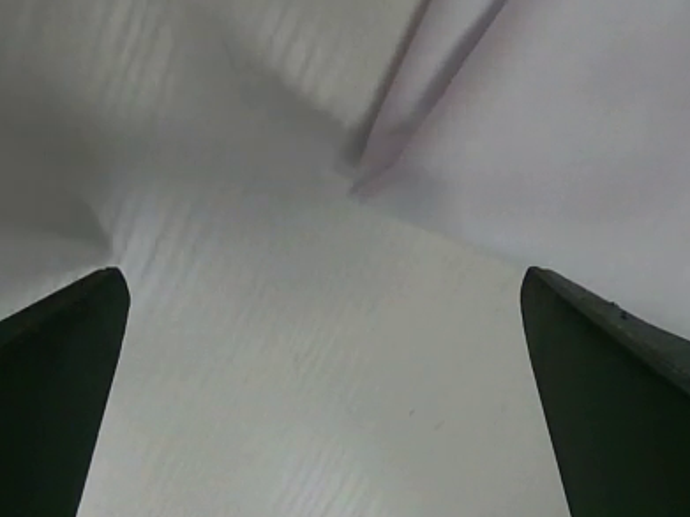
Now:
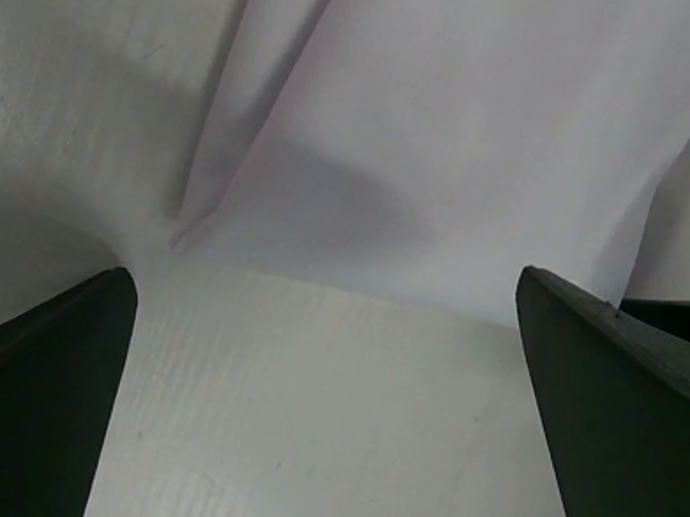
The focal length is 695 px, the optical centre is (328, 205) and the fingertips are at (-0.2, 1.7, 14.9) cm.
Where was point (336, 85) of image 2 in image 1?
[508, 69]
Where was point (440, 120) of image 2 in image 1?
[604, 112]
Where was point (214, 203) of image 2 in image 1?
[391, 160]
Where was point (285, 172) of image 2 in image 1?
[453, 142]
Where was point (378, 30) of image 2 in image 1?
[555, 22]
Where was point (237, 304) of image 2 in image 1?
[395, 255]
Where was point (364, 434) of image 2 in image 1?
[494, 402]
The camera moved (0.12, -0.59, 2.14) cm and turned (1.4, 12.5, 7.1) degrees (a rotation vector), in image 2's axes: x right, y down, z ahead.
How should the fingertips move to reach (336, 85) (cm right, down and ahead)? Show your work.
Same point in image 1: (508, 69)
Lens distortion: small
With the camera's turn undone = (508, 69) rotated by (-1.4, -12.5, -7.1) degrees = (336, 79)
Parallax in y = 79 - 85 = -6 px, too small to triangulate
Depth by eye ~ 17.4 cm
Right of the camera = (x - centre x) * depth / focal length = (336 - 328) * 17.4 / 695 = 0.2 cm
Down from the camera = (y - centre y) * depth / focal length = (85 - 205) * 17.4 / 695 = -3.0 cm
From the fingertips = (right, down, depth) - fingertips = (0.2, -3.0, 17.4) - (-0.2, 1.7, 14.9) = (0.4, -4.7, 2.5) cm
Is that point where the fingertips would close? no
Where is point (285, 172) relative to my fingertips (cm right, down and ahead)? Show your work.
Same point in image 1: (453, 142)
Lens distortion: small
With the camera's turn undone = (453, 142) rotated by (-1.4, -12.5, -7.1) degrees = (293, 154)
Parallax in y = 154 - 172 = -18 px
Pixels from centre = 154 - 205 = -51 px
Depth = (focal length * move down - pixels from centre * move ahead) / parallax = (695 * (-0.59) - (-51) * 2.14) / (-18) = (-410.05 - (-109.14)) / (-18) = -300.91 / (-18) = 16.7 cm
Right of the camera = (x - centre x) * depth / focal length = (285 - 328) * 16.7 / 695 = -1.0 cm
Down from the camera = (y - centre y) * depth / focal length = (172 - 205) * 16.7 / 695 = -0.8 cm
From the fingertips = (right, down, depth) - fingertips = (-1.0, -0.8, 16.7) - (-0.2, 1.7, 14.9) = (-0.8, -2.5, 1.8) cm
Is that point where the fingertips would close? no
